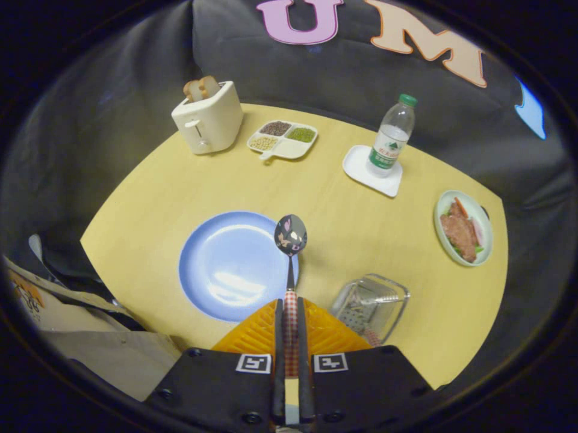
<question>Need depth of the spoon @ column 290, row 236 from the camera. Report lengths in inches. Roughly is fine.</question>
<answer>9 in</answer>
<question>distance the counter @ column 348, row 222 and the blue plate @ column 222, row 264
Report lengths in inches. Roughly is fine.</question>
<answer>10 in</answer>
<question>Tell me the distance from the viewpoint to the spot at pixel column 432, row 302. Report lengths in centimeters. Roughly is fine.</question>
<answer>26 cm</answer>
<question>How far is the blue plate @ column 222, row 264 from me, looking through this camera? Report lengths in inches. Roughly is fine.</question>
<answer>13 in</answer>
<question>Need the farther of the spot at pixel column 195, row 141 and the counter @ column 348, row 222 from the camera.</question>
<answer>the spot at pixel column 195, row 141</answer>
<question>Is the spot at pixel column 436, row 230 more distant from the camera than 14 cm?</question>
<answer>yes</answer>
